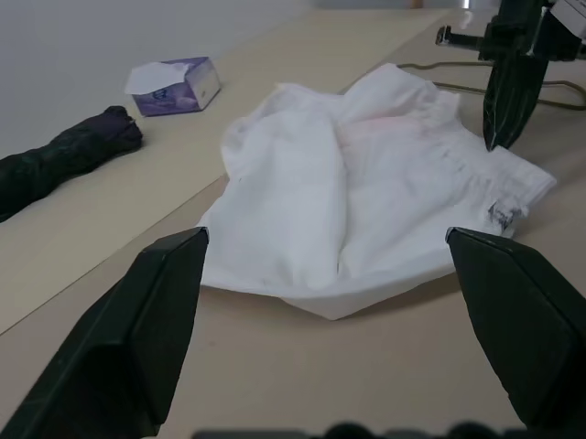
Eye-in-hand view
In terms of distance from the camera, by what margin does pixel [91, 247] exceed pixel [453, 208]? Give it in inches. 4 in
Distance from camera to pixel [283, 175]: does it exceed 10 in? yes
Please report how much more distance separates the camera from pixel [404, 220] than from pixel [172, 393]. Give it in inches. 7 in
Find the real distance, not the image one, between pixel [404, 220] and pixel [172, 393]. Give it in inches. 9 in
